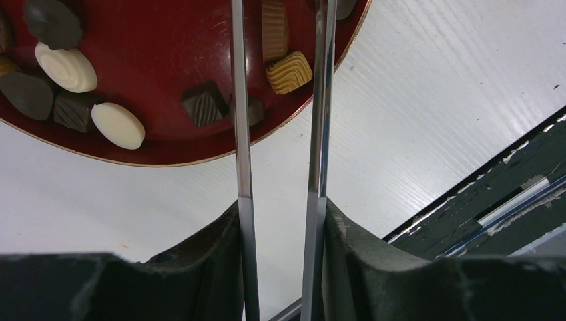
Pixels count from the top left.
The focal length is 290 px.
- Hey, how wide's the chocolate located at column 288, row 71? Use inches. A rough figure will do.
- About 1 inch.
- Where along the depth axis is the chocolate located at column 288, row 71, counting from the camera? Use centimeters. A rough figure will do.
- About 18 centimeters.
